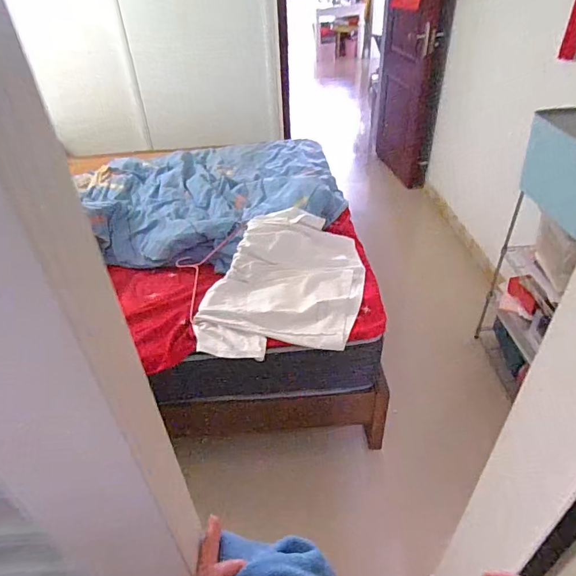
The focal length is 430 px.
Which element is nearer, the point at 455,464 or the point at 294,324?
the point at 294,324

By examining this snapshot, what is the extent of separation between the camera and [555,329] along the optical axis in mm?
564

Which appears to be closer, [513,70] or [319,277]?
[319,277]

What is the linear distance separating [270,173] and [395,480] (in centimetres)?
145.8

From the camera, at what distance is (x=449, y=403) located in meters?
2.33

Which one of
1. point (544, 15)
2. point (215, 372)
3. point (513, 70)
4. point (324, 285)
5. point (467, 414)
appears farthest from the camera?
point (467, 414)

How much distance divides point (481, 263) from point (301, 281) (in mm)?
1461

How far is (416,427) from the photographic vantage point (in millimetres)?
2412

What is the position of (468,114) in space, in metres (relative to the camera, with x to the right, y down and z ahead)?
(1.012, -0.976, 2.442)

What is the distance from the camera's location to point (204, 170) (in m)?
2.08

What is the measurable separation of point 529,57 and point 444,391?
1.65 metres

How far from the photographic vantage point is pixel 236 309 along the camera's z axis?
1.25 m

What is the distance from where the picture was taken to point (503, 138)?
85.47 inches

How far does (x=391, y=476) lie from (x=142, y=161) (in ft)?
6.15

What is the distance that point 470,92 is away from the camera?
7.785 feet

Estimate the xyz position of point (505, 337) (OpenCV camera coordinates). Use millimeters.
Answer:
(866, 197, 1725)

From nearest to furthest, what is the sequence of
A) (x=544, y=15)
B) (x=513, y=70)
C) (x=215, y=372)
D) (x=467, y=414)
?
(x=215, y=372), (x=544, y=15), (x=513, y=70), (x=467, y=414)

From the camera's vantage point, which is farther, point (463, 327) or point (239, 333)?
point (463, 327)

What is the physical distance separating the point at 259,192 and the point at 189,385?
95.7 centimetres

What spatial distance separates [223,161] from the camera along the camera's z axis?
7.249 feet

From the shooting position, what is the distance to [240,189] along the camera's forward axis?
1.86 metres

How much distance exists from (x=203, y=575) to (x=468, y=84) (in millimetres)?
2672

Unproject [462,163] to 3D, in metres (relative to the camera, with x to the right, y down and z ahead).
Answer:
(1.020, -0.729, 2.546)
